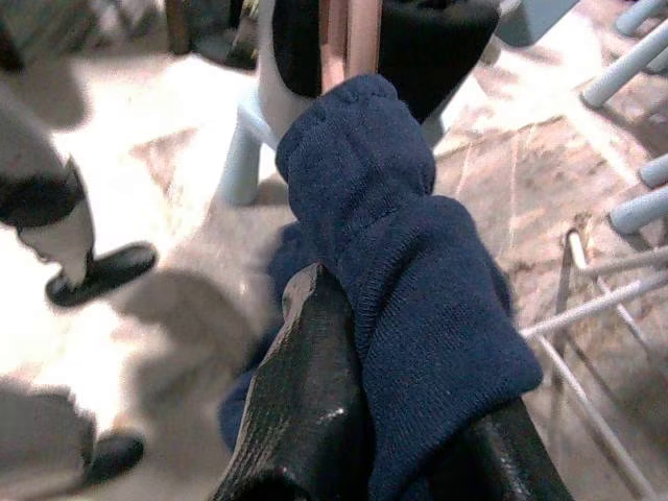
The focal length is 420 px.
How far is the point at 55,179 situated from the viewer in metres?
0.435

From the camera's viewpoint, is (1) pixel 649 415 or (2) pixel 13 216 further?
(1) pixel 649 415

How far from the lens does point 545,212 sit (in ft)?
3.548

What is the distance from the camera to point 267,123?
62.4 cm

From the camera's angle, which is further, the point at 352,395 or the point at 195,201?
the point at 195,201

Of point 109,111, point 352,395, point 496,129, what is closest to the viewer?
point 352,395

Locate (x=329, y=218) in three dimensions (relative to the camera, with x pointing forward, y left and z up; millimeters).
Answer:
(91, 1, 6)

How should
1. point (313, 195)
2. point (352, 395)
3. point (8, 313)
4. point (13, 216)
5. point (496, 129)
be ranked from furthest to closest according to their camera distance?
point (496, 129)
point (8, 313)
point (13, 216)
point (313, 195)
point (352, 395)

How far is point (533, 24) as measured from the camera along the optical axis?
0.567 metres

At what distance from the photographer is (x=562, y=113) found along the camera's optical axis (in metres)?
1.252

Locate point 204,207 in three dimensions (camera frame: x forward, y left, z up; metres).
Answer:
(0.861, 0.265, 0.082)

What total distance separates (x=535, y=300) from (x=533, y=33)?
60.5cm

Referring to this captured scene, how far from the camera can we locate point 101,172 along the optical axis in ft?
2.773

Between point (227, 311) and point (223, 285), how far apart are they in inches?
2.04

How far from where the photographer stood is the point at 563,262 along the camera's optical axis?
1.031 metres

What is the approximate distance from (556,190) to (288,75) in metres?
0.941

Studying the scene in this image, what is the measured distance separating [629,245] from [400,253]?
128.9cm

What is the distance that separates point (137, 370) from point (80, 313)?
0.140m

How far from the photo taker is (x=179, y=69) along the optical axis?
981 millimetres

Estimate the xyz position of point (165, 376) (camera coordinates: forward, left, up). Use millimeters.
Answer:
(709, 284, -218)

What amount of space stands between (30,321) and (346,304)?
81.2 centimetres

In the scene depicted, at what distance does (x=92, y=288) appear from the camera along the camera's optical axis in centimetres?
71.9

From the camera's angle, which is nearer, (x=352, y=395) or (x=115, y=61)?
(x=352, y=395)
